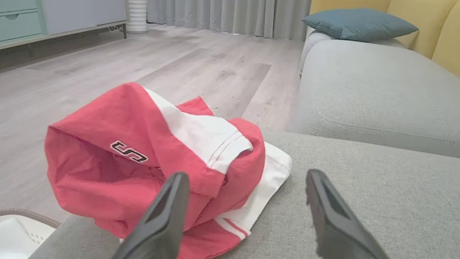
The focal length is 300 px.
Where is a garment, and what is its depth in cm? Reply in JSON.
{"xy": [132, 138], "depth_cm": 22.2}
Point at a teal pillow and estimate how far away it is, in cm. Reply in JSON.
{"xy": [349, 24], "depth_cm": 159.8}
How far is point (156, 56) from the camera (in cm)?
239.9
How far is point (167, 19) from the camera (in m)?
3.881
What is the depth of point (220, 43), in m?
3.162
